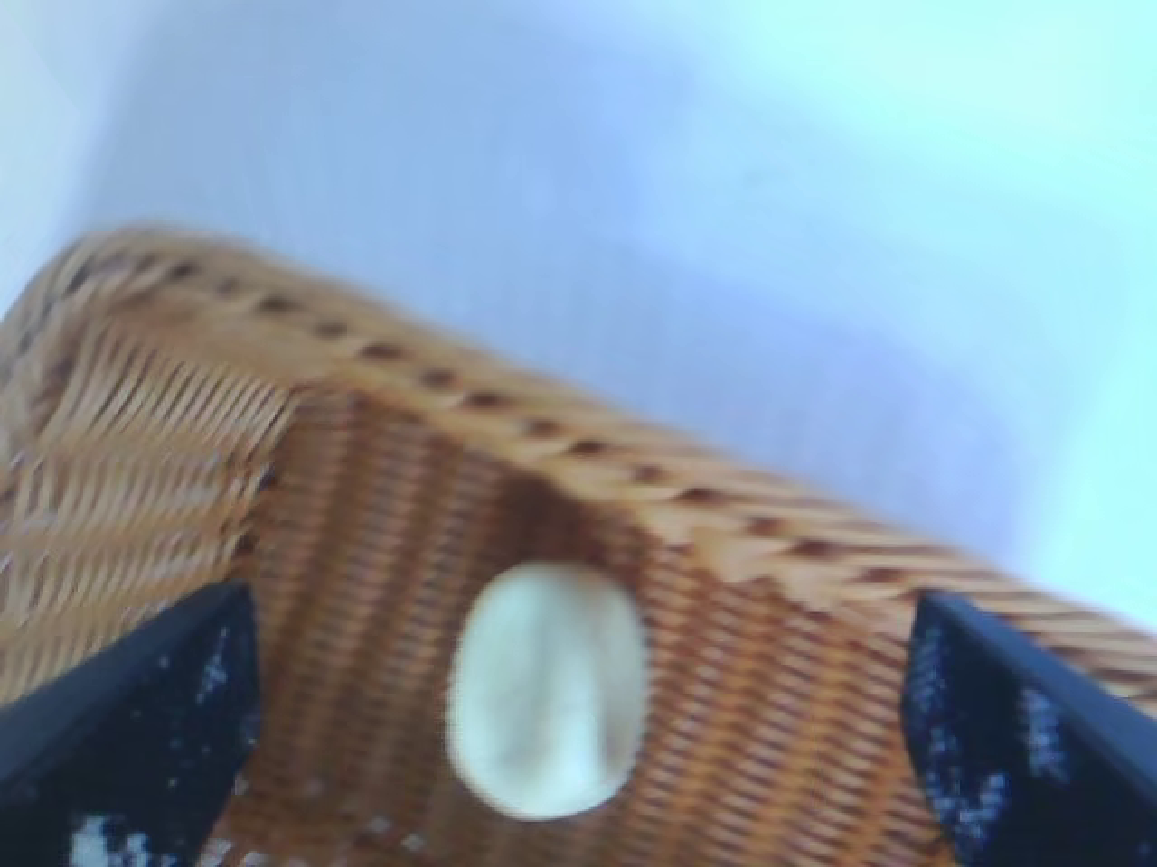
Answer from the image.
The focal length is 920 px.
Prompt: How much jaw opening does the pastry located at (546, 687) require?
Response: Around 6cm, I'd say.

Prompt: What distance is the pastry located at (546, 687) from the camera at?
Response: Close to 25cm.

